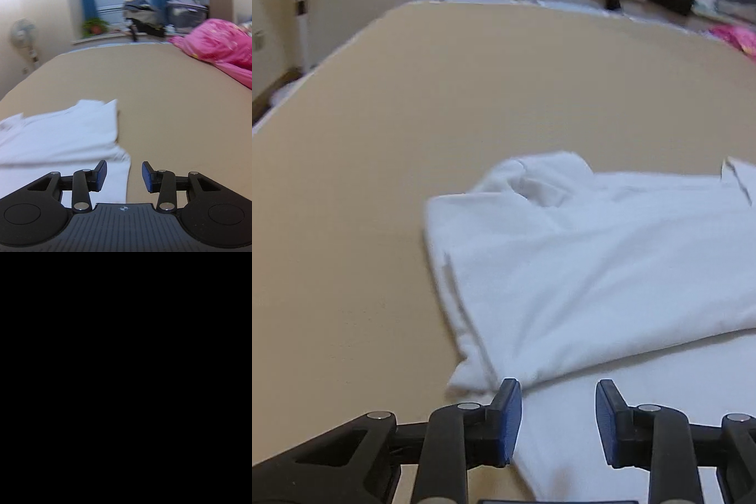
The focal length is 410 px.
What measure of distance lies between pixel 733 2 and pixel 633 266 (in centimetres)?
219.8

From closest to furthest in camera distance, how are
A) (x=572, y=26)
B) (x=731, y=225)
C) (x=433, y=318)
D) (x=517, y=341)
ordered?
(x=517, y=341)
(x=433, y=318)
(x=731, y=225)
(x=572, y=26)

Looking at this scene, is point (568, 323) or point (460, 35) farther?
point (460, 35)

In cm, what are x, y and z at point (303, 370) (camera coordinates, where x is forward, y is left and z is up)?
(21.8, 12.2, -6.7)

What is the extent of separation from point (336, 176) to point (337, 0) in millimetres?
1809

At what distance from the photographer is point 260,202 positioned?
330mm

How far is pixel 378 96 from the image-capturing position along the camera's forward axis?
503mm

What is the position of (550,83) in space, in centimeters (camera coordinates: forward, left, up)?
(57.6, -6.3, 25.3)

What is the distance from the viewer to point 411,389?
217mm

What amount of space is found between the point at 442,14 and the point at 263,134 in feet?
2.30

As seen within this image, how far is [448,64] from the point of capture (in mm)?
610

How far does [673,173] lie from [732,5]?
78.74 inches

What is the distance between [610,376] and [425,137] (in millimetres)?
314

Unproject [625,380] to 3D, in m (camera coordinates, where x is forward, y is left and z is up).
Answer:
(0.224, -0.071, -0.075)

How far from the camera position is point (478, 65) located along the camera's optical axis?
0.61m

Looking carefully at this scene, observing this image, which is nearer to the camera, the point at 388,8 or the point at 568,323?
the point at 568,323

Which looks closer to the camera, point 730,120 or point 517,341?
point 517,341

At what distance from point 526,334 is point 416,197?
175 millimetres

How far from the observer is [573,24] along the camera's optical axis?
3.104 feet

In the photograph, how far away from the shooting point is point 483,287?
241 mm

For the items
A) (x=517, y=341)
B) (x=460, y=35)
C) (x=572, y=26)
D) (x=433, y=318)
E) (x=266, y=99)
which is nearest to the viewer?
(x=517, y=341)

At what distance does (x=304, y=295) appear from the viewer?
25.8 centimetres

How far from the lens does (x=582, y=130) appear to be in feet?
1.52
